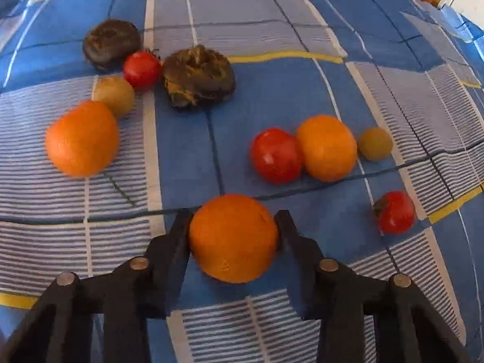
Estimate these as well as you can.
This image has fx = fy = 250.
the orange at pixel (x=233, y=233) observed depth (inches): 4
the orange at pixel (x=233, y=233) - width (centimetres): 4
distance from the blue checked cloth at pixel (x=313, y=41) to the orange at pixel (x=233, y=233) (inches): 7
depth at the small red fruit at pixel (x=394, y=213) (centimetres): 12
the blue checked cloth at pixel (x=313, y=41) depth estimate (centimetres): 21
